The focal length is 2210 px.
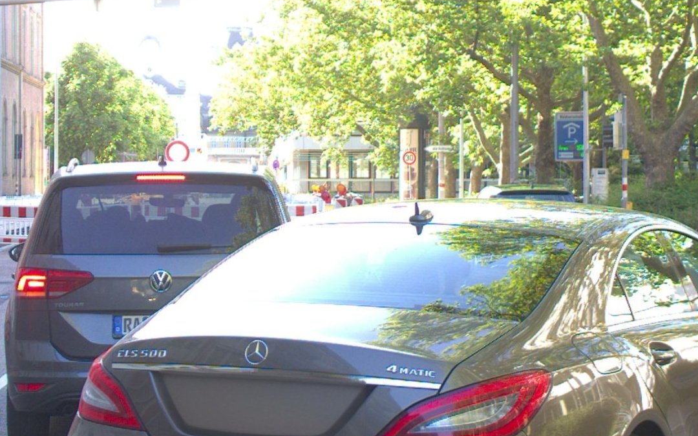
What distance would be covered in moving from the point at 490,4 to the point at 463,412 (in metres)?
59.8

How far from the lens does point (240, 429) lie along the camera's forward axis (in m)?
6.93

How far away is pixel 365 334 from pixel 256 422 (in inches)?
17.2

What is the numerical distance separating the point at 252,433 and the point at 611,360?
1.27 meters

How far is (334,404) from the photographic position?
6.83m

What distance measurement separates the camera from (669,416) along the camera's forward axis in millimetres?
7661

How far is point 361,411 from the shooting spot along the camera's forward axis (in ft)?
22.3

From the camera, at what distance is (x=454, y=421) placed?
268 inches

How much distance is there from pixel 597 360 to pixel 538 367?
359 mm

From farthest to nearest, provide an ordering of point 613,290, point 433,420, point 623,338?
point 623,338 → point 613,290 → point 433,420

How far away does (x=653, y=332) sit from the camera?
7839 mm

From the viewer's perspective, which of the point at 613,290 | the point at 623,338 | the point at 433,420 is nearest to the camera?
the point at 433,420

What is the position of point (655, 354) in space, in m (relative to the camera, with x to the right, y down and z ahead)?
(1.04, 0.46, 7.59)

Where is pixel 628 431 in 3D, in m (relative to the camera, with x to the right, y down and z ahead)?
(0.91, 0.69, 7.29)

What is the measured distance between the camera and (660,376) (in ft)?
23.7

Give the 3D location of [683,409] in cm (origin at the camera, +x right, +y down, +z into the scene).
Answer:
(116, 66, 776)

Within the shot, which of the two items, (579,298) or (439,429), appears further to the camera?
(579,298)

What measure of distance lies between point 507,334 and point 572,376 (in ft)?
0.78

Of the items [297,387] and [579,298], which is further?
[579,298]

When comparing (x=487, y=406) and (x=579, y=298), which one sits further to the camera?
(x=579, y=298)

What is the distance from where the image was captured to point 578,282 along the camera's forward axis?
24.2 ft

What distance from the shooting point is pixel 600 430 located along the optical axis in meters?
7.07

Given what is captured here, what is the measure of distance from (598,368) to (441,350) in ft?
2.11
